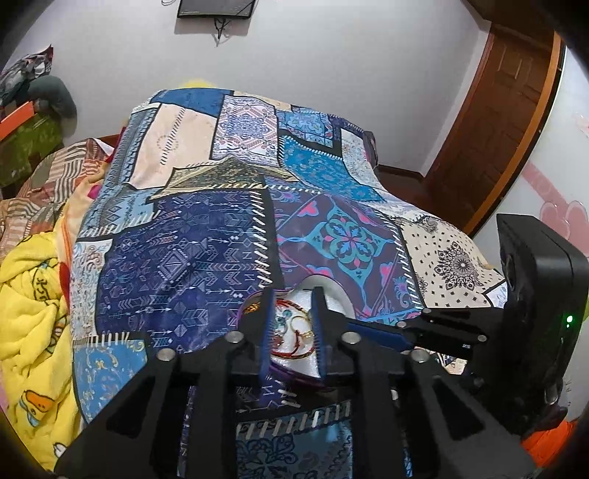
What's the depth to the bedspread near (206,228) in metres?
From the viewpoint of this photo, the bedspread near (206,228) is 0.226 m away.
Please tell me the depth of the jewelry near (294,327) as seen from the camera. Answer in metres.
The estimated depth of the jewelry near (294,327) from the camera is 0.172 m.
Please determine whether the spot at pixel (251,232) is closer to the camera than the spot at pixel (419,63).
yes
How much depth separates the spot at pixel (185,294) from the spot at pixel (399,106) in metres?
The spot at pixel (399,106) is farther from the camera than the spot at pixel (185,294) by 1.260 m.
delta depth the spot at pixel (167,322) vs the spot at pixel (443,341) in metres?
The difference in camera distance, the spot at pixel (167,322) minus the spot at pixel (443,341), is 0.046 m.
